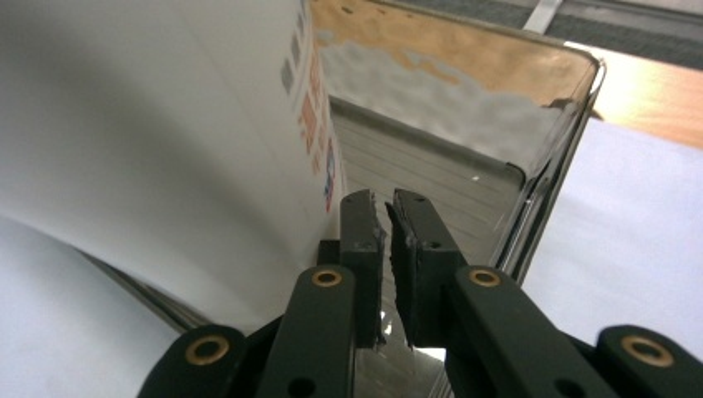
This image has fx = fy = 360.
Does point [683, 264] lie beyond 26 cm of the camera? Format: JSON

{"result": false}

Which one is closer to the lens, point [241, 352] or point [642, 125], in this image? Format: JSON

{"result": "point [241, 352]"}

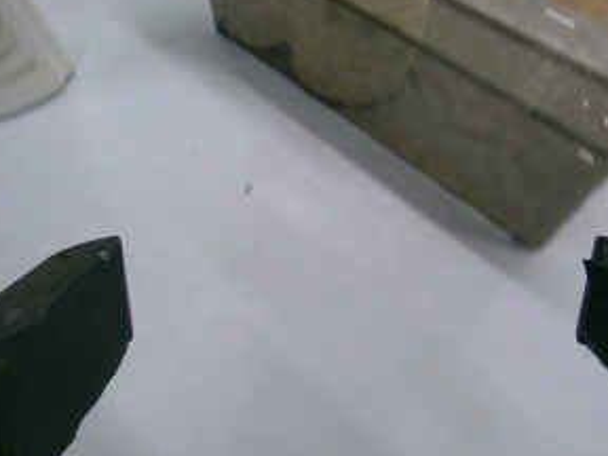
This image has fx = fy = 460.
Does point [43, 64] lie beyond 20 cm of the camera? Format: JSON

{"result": true}

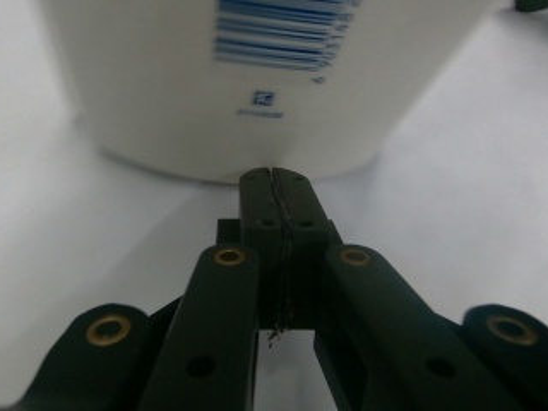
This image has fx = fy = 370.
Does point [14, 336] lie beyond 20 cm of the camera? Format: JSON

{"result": false}

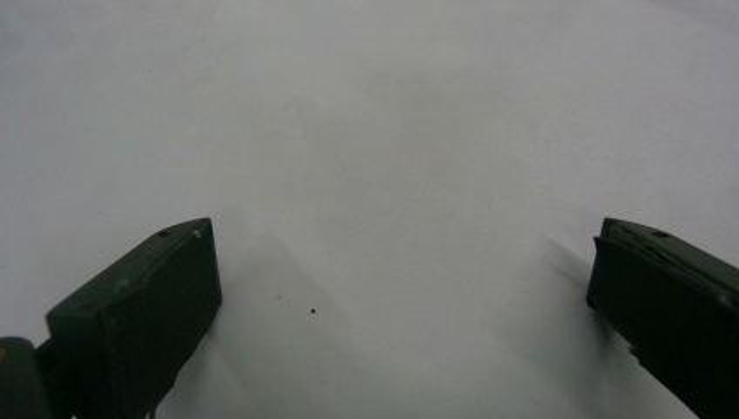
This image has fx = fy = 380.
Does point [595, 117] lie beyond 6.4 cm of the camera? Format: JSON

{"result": true}

